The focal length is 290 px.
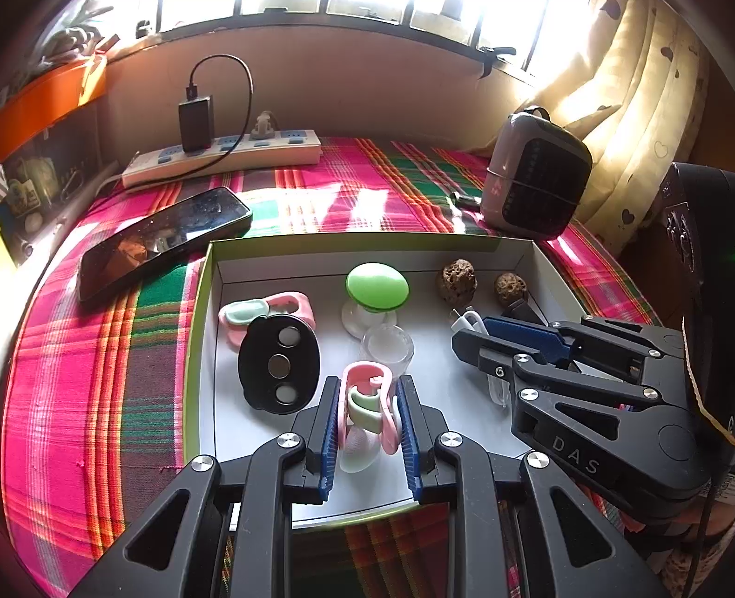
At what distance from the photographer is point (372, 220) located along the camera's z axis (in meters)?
0.244

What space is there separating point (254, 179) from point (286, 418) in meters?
0.252

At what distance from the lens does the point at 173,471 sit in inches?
3.72

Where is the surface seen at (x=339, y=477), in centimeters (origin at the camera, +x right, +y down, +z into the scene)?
(-1.3, 7.9, 11.0)

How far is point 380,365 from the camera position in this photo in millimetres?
123

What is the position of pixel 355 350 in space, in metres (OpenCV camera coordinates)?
(-0.006, 0.028, 0.157)

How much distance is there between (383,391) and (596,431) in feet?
0.276

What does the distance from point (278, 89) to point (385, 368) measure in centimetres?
46.2

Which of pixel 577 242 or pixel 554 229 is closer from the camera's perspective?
pixel 554 229

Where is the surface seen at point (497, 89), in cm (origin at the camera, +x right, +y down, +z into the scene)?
(25.2, -41.4, 40.9)

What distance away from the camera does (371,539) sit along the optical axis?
0.093 m

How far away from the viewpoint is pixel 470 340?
146 millimetres

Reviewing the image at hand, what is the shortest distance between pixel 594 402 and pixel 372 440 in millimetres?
89

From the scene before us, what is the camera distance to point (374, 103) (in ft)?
1.352

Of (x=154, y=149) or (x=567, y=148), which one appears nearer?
(x=567, y=148)

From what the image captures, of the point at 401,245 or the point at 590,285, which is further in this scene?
the point at 590,285

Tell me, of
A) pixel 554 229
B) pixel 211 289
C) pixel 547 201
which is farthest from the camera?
pixel 554 229

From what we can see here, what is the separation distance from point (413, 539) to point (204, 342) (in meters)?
0.136

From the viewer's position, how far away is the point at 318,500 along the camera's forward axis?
0.063 m

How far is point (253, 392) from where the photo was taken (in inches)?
4.72

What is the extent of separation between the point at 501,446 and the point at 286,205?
0.246 metres

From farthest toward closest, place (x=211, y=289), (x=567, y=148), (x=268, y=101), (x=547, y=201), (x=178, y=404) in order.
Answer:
1. (x=268, y=101)
2. (x=547, y=201)
3. (x=567, y=148)
4. (x=211, y=289)
5. (x=178, y=404)

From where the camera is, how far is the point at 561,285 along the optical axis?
0.183m
